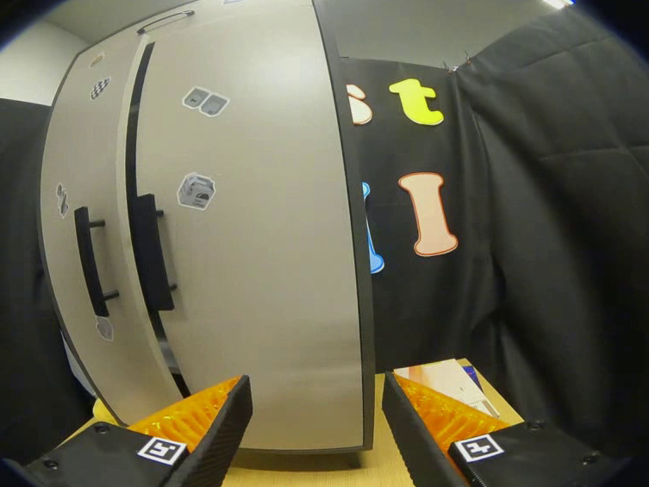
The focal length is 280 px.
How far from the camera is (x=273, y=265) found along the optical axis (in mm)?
285

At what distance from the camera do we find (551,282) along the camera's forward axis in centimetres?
60.8

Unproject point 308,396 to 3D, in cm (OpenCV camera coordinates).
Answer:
(-2.0, 23.1, 31.1)

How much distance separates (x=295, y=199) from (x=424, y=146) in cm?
81.7

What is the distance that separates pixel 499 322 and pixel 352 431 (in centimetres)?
78.8

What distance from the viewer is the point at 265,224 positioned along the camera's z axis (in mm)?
278

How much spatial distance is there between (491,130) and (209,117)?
0.992 m

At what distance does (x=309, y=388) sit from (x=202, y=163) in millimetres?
333

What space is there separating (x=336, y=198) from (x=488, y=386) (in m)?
0.757

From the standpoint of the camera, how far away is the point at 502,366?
775mm

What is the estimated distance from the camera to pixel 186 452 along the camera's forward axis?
0.184ft

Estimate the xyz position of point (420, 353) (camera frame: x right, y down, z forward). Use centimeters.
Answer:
(34.5, 43.8, 85.7)

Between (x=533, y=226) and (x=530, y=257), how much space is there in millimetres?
112

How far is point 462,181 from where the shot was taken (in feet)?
3.004

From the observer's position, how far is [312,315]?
297 millimetres

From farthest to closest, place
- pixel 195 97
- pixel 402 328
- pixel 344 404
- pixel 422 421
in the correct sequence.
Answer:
pixel 402 328
pixel 344 404
pixel 195 97
pixel 422 421

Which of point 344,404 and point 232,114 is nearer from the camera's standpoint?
point 232,114

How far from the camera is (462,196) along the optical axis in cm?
91.0

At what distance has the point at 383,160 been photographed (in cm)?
87.4

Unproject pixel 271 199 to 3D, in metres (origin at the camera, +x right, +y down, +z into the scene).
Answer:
(-0.054, -0.052, 0.276)

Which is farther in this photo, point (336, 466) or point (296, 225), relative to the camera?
point (336, 466)

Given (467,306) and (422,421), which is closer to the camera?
(422,421)

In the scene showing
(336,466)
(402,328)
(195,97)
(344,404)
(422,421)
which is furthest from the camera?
(402,328)
